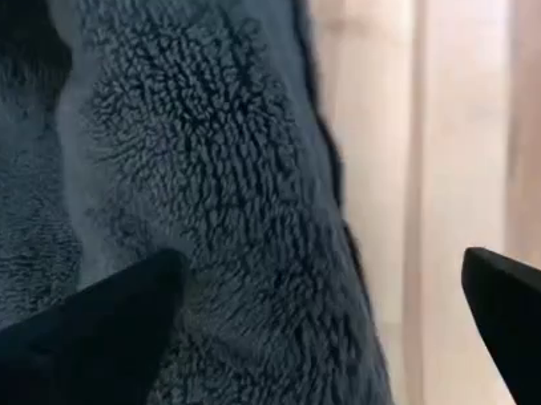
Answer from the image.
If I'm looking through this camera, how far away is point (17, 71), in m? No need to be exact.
Looks like 0.16 metres.
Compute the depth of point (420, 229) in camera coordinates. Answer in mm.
It's 177 millimetres away.
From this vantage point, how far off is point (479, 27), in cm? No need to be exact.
Depth: 19 centimetres.
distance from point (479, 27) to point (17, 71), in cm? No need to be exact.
Looks like 19 centimetres.
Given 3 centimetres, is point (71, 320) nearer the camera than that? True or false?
False
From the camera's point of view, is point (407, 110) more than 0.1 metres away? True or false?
True
